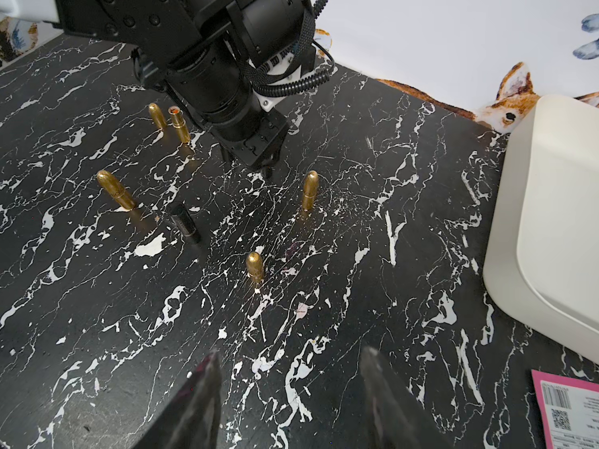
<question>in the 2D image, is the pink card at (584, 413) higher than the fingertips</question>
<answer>no</answer>
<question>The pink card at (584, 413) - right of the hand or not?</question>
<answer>yes</answer>
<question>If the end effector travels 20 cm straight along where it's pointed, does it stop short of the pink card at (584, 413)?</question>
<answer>no</answer>
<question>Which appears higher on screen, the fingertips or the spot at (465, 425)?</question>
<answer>the fingertips</answer>
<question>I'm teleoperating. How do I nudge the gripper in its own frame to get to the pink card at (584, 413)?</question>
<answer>right by 32.6 cm / down by 23.9 cm / forward by 11.7 cm</answer>
